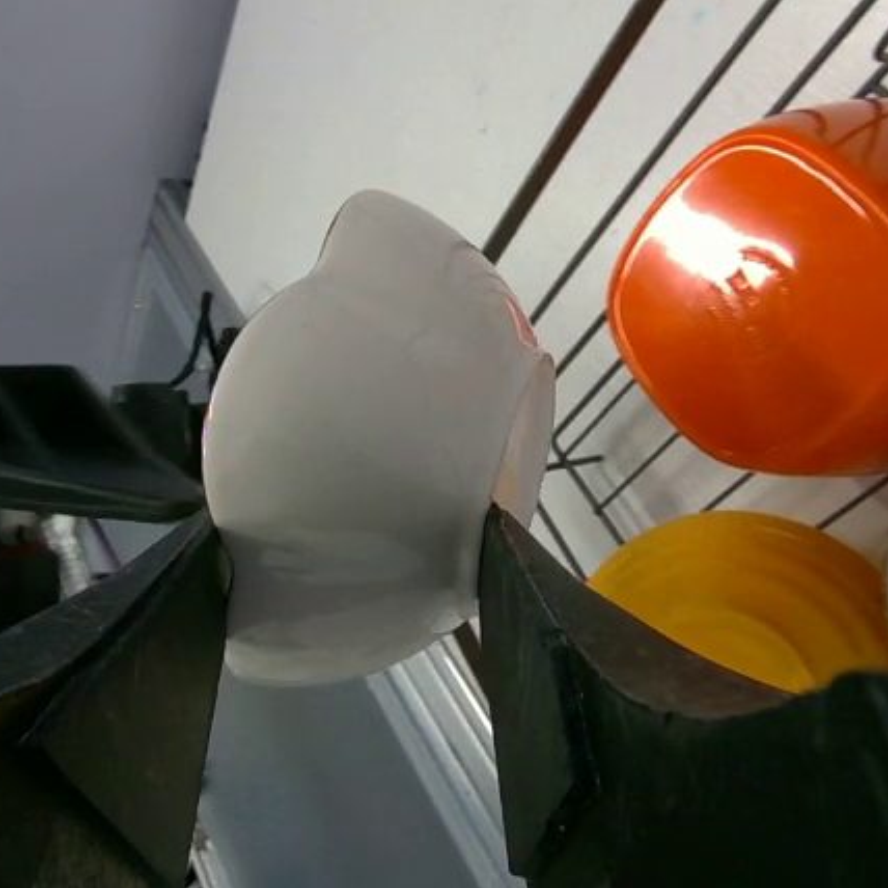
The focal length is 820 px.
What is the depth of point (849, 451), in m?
0.214
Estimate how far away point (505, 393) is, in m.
0.138
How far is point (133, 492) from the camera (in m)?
0.172
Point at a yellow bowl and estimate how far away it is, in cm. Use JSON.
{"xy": [756, 592], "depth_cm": 25.4}
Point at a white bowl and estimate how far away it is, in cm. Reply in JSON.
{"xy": [382, 401], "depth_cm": 12.9}
